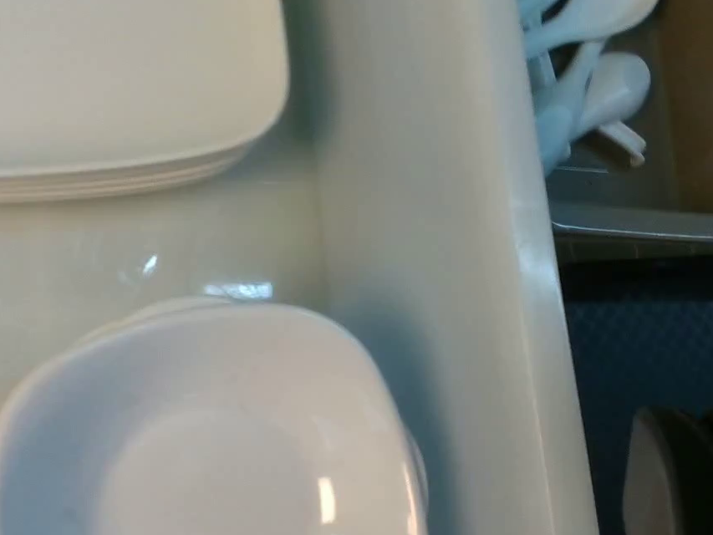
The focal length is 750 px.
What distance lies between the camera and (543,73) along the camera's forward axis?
1.377 ft

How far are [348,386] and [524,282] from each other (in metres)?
0.067

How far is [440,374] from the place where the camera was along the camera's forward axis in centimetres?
28.3

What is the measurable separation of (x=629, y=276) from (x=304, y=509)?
0.271 metres

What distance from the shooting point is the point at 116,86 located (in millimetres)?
293

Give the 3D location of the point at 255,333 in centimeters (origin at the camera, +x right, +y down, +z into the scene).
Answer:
(-3.2, 2.1, 24.0)

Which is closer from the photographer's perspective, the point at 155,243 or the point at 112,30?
the point at 112,30

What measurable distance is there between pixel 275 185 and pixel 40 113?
0.115m

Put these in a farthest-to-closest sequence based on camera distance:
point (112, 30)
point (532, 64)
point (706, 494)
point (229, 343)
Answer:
1. point (532, 64)
2. point (112, 30)
3. point (229, 343)
4. point (706, 494)

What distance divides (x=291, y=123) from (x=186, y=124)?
0.086 metres

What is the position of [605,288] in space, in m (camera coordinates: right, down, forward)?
(0.146, 0.012, 0.434)

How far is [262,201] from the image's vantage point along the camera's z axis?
364 mm

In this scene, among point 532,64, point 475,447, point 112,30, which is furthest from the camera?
point 532,64

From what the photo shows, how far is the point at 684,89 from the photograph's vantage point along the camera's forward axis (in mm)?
477

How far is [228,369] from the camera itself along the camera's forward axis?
9.61 inches

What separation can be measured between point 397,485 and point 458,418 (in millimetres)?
39

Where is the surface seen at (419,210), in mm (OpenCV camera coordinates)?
(24, -22, 290)

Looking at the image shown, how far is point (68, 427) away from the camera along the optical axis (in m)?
0.223

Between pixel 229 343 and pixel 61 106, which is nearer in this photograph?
pixel 229 343

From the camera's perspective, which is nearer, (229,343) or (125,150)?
(229,343)

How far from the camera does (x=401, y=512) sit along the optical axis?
24.7 centimetres

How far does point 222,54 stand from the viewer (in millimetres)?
307

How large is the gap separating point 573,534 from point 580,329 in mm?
200
